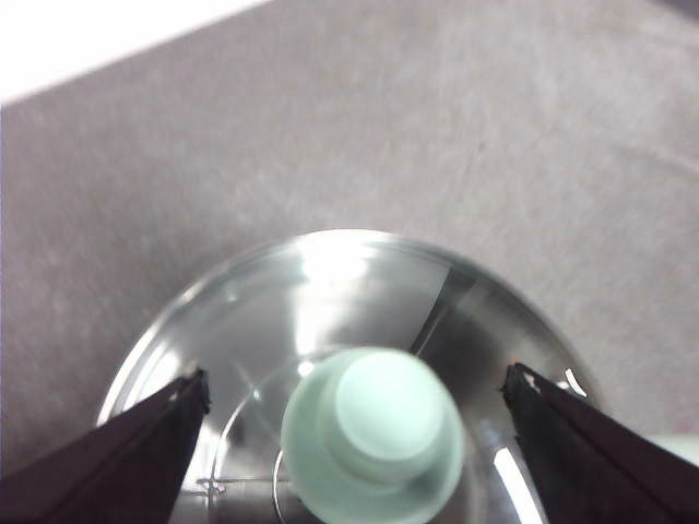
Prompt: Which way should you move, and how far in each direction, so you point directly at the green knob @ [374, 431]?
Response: Move 3 mm to the right and 6 mm down to align with the green knob @ [374, 431].

